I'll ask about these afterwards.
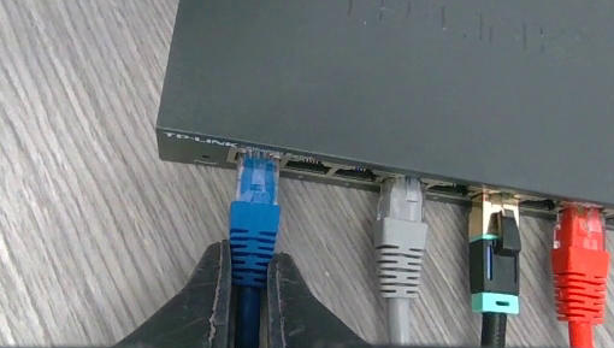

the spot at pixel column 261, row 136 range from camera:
0.14m.
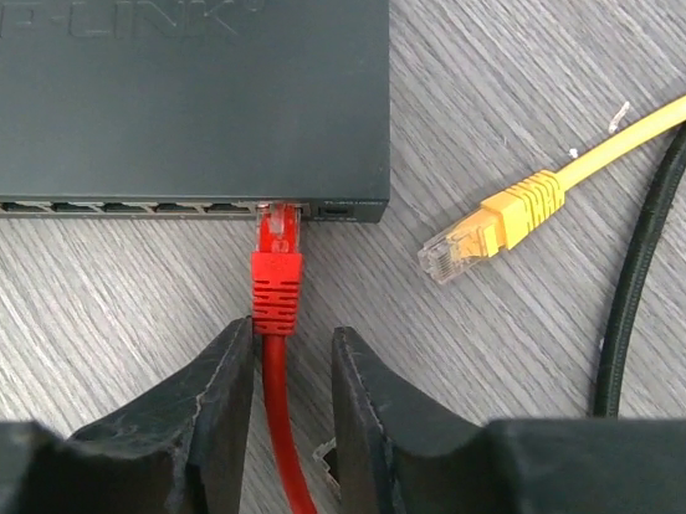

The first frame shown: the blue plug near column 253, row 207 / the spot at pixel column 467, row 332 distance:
0.08m.
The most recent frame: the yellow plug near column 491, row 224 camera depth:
0.15m.
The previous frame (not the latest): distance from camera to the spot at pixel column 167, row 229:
0.15m.
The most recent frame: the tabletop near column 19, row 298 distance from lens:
0.15m.
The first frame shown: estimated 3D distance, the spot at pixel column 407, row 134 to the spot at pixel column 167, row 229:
0.07m.
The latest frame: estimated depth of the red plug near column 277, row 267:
0.14m.
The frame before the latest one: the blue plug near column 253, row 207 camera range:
0.13m.
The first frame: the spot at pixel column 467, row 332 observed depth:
0.16m.
